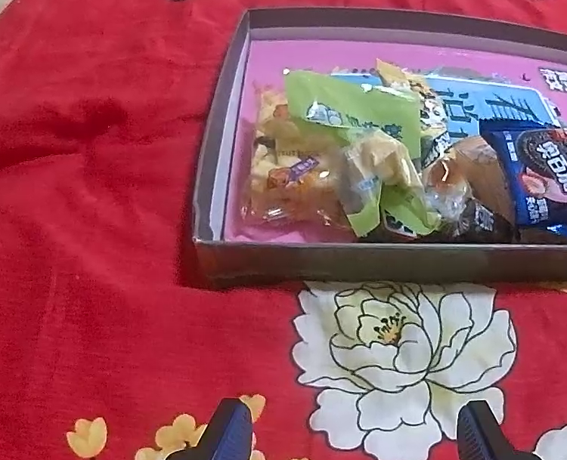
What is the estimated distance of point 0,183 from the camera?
27.9cm

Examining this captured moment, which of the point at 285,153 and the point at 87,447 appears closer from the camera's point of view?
the point at 87,447

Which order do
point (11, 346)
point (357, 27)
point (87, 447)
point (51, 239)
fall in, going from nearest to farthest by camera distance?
point (87, 447) < point (11, 346) < point (51, 239) < point (357, 27)

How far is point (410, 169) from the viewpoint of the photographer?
0.684ft

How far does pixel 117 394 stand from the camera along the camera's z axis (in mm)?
186

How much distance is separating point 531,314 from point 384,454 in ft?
0.344

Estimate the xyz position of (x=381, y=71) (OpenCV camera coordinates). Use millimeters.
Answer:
(57, -98, 270)

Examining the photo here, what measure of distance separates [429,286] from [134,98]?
226 mm

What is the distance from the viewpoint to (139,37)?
0.360 m

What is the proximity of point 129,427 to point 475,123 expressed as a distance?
27.4cm

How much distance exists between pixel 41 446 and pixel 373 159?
199 mm

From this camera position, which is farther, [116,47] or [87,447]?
[116,47]

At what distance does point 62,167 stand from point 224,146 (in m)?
0.115

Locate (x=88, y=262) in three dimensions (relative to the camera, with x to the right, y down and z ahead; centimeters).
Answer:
(-10.1, 1.4, 22.5)

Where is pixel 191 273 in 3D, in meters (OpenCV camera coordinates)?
(-0.046, 0.021, 0.229)

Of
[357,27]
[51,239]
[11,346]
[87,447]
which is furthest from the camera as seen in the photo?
[357,27]

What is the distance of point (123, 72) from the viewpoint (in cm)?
32.3

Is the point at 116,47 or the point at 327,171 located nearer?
the point at 327,171

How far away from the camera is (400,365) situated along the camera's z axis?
19.6 cm

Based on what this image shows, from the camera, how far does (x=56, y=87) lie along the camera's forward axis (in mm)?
314

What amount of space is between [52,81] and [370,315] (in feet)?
0.971

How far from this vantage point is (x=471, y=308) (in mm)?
210

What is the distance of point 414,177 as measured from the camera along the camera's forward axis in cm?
20.9
